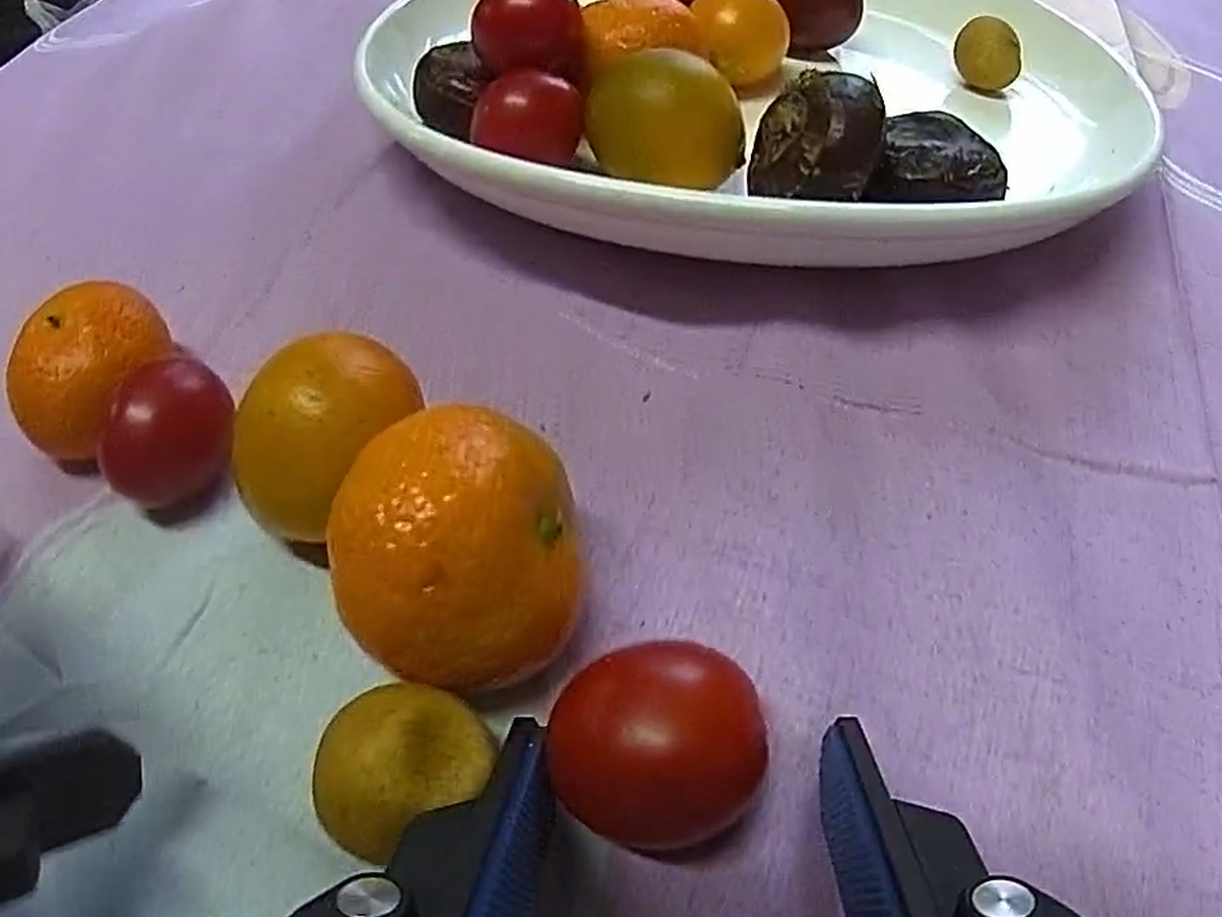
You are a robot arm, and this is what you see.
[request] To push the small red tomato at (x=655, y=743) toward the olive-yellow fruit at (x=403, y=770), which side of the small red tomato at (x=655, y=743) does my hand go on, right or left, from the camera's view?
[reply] Right.
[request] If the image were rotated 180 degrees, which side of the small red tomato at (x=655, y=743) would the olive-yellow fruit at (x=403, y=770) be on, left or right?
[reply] Right.
